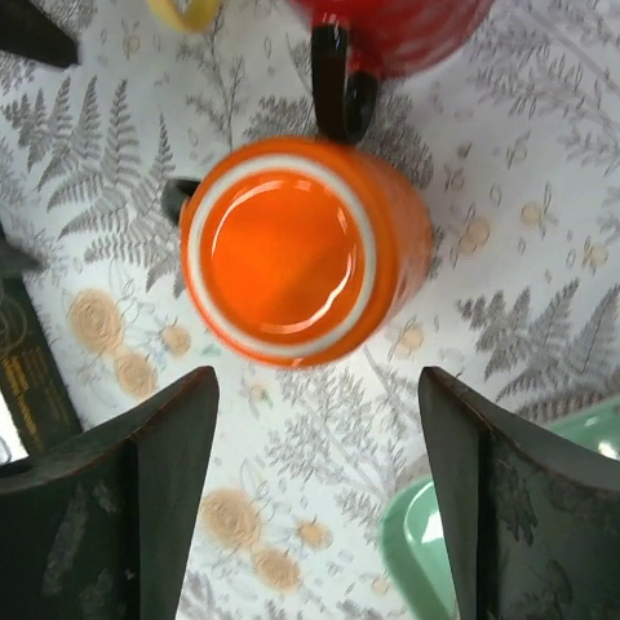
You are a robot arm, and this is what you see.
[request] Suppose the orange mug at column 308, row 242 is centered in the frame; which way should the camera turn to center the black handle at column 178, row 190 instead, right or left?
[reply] left
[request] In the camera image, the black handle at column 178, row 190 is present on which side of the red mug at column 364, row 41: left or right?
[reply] left
